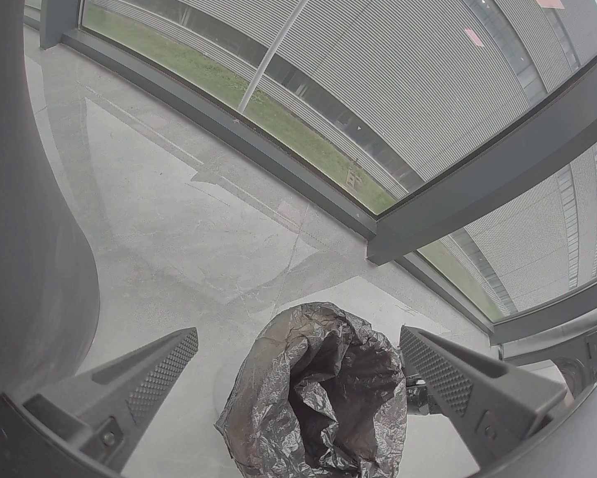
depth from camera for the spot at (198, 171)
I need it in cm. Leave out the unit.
49.5
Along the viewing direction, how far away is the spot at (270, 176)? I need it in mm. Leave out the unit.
634
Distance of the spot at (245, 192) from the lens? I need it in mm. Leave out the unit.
555
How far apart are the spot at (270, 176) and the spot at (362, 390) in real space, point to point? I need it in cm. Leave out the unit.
57.8
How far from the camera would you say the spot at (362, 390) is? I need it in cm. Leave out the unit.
28.3
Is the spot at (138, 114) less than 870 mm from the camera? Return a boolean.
true
